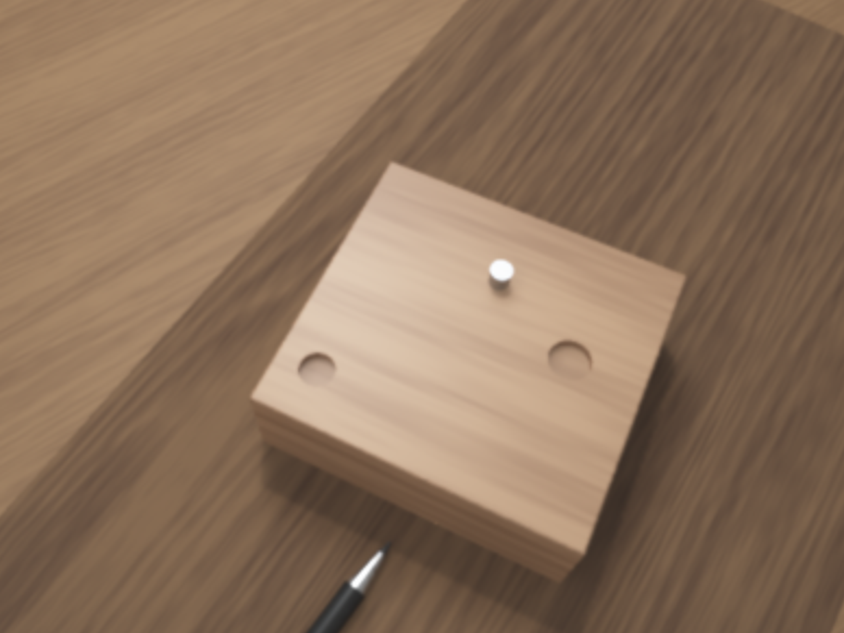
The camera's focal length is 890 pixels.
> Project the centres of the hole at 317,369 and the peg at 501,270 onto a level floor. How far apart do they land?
6 centimetres
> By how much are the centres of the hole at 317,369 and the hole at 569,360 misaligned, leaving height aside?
8 centimetres
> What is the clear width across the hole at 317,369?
1 centimetre
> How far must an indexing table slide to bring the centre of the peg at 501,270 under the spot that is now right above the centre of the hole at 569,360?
3 centimetres
